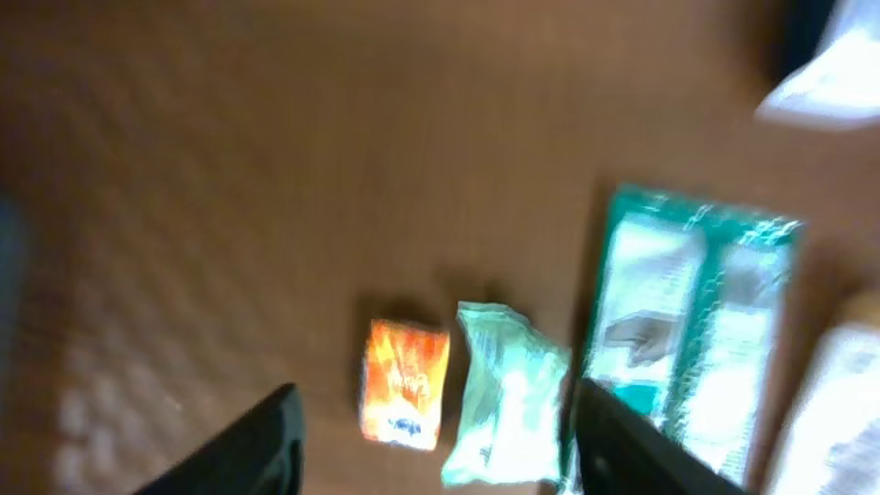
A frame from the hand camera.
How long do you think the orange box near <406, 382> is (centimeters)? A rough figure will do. 8 cm
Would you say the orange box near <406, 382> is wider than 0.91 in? yes
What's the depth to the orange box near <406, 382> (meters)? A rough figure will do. 0.29 m
